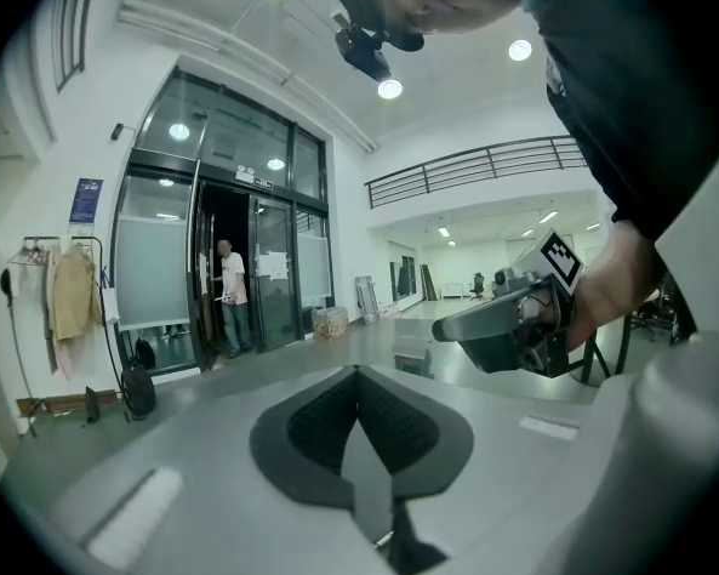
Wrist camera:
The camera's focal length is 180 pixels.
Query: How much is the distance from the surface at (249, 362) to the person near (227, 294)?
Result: 98.7cm
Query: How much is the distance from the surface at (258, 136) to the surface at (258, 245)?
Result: 206.3cm
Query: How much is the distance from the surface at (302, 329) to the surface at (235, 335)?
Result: 112.9cm
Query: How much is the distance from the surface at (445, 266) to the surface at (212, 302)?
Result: 818.7cm
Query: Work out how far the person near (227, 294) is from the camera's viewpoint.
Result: 223.5cm
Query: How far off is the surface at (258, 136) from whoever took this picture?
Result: 241.3cm
